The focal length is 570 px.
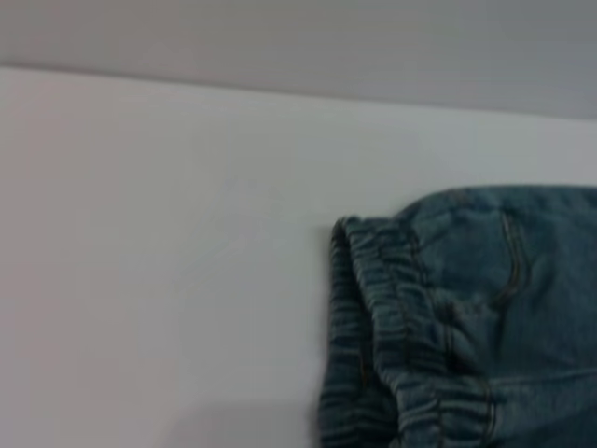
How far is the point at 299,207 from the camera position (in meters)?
0.372

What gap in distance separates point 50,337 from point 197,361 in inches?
2.93

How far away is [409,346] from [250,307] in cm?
8.8

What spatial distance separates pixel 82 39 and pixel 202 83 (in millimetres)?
90

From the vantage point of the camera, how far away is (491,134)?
45.3 centimetres

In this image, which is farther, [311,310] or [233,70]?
[233,70]

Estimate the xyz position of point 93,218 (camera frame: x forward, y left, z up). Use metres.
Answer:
(0.343, 0.119, 0.005)

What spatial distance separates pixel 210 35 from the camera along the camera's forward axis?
412 mm

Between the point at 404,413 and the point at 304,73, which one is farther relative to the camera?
the point at 304,73

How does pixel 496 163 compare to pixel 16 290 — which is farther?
pixel 496 163

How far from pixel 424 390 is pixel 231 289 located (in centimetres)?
11.7

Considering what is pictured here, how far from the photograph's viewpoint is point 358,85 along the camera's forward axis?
0.447 meters

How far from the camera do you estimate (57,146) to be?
14.91 inches

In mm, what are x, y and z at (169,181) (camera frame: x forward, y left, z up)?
(371, 80, 29)

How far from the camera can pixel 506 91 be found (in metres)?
0.457

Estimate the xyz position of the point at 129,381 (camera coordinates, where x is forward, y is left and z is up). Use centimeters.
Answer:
(28.0, 8.0, -7.6)

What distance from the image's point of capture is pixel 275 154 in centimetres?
40.3

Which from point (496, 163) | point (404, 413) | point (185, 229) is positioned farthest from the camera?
point (496, 163)

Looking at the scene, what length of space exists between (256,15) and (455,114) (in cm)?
17.9

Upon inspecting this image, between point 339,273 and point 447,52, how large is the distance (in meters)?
0.203

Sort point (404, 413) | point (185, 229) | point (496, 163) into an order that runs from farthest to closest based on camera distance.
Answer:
point (496, 163) > point (185, 229) > point (404, 413)

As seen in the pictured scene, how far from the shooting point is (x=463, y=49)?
1.401 ft

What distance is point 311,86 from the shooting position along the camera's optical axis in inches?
17.58
